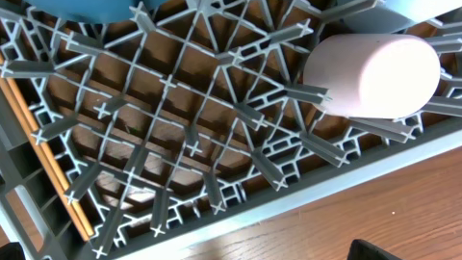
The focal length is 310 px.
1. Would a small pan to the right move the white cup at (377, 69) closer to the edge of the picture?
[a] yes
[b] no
b
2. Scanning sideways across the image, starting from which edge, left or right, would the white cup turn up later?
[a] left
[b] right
a
